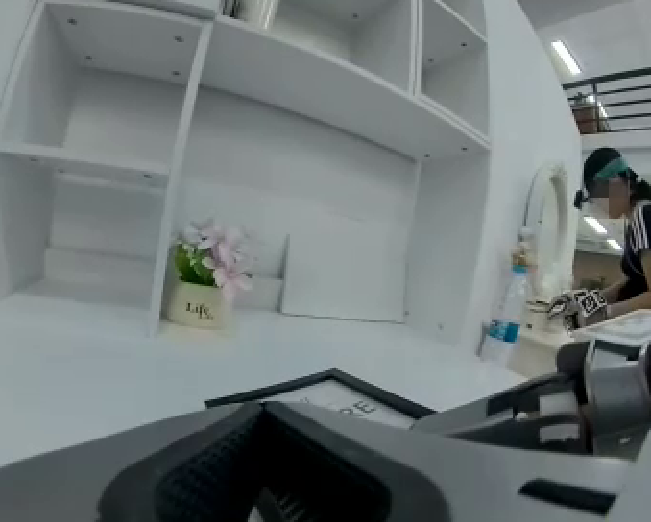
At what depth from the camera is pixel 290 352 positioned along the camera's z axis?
453mm

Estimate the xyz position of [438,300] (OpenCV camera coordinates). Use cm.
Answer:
(30.4, 10.3, 77.4)

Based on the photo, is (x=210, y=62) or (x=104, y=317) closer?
(x=104, y=317)

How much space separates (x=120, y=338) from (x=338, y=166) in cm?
63.9

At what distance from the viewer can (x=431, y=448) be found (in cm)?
7.6

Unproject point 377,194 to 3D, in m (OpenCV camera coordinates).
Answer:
(0.148, -0.185, 0.819)

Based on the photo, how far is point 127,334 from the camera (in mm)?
335

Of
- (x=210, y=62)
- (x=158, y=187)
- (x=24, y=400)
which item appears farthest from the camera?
(x=158, y=187)

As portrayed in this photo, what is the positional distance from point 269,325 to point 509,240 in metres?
1.132

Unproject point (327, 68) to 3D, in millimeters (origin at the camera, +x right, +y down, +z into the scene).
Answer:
(16, -337, 460)

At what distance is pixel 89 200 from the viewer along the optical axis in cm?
46.1

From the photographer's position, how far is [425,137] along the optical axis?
69.4 centimetres

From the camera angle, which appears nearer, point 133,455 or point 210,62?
point 133,455

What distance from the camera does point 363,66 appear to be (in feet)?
2.166

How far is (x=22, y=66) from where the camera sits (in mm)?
213

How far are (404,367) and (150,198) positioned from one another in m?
0.598

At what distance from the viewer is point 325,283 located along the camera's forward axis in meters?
0.733

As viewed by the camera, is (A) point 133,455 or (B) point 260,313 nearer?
(A) point 133,455

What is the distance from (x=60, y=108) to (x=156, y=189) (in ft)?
0.839

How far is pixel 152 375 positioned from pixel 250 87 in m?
0.581

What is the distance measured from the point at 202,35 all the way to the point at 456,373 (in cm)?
70.7

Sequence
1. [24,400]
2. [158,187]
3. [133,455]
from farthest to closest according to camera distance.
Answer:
[158,187] > [24,400] > [133,455]

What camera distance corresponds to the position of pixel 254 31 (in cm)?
36.7
